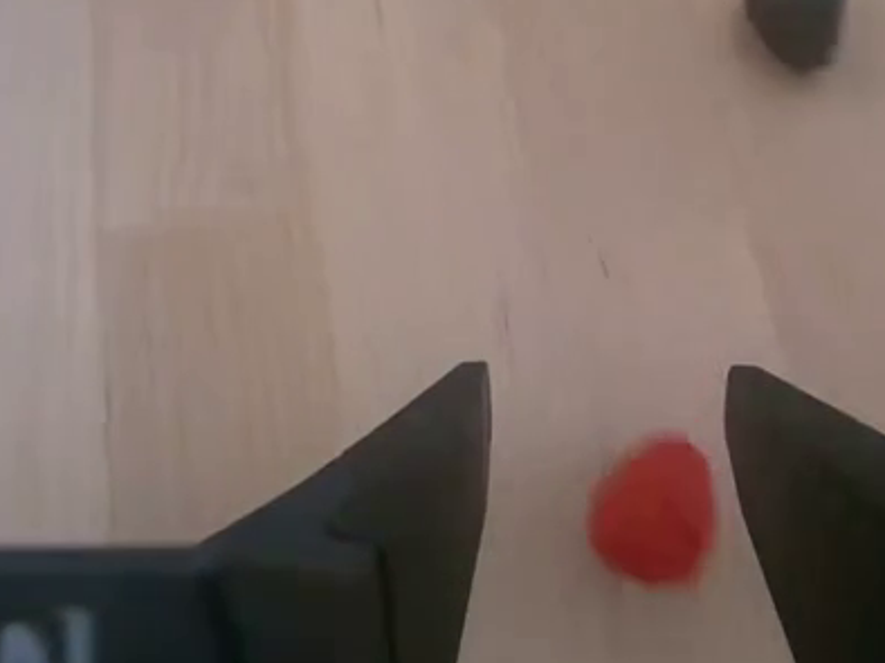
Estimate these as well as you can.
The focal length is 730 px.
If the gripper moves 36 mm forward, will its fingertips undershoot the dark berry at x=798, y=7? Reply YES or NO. YES
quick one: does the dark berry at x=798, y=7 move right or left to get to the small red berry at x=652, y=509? left
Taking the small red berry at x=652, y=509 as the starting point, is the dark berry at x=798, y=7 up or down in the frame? up
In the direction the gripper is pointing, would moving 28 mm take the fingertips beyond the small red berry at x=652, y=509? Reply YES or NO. YES
